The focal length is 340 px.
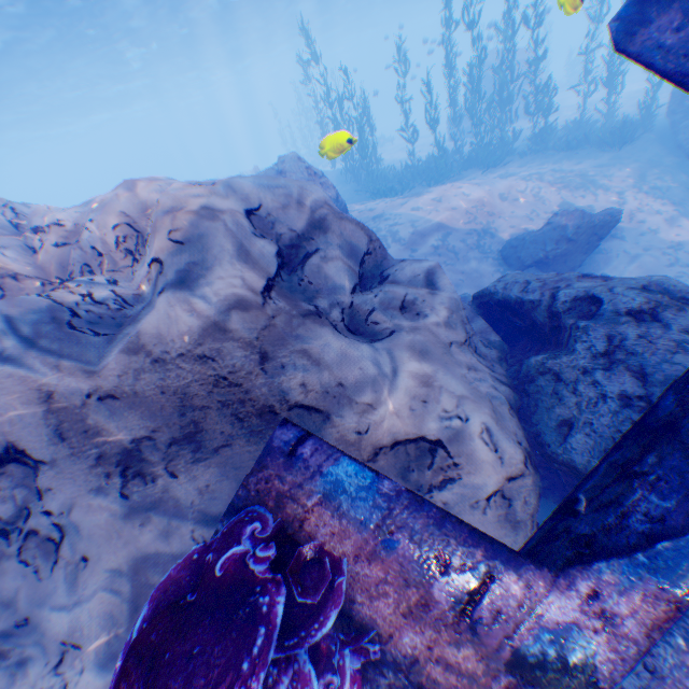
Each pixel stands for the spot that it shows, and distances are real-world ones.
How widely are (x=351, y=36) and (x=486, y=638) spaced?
70.0 m

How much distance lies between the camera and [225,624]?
1.80 m

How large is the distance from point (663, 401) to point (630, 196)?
498 inches

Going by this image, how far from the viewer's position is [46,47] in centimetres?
2211

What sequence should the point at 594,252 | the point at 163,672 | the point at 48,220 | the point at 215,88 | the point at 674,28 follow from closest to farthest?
the point at 163,672, the point at 674,28, the point at 48,220, the point at 594,252, the point at 215,88

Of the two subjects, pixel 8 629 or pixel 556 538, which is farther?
pixel 8 629

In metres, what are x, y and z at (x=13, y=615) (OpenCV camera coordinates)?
(-2.83, 2.32, 2.95)

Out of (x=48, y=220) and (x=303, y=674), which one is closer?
(x=303, y=674)

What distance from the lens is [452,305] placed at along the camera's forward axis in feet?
14.4

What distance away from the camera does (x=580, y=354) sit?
3830 mm

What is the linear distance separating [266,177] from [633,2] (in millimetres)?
4152

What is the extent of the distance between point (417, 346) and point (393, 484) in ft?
6.31

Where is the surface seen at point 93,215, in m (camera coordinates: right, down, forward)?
(-3.61, -1.85, 4.95)

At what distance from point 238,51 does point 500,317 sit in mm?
48379

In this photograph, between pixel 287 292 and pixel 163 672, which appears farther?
pixel 287 292

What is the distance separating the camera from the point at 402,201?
1277cm

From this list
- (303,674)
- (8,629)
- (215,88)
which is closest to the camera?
(303,674)

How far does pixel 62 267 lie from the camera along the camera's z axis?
206 inches

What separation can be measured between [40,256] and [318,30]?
5202cm

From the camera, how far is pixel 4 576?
3.03m

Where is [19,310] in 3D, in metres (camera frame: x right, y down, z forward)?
(-3.11, -0.32, 3.30)

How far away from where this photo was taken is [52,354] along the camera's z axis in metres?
3.15

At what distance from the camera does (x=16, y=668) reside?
281 centimetres
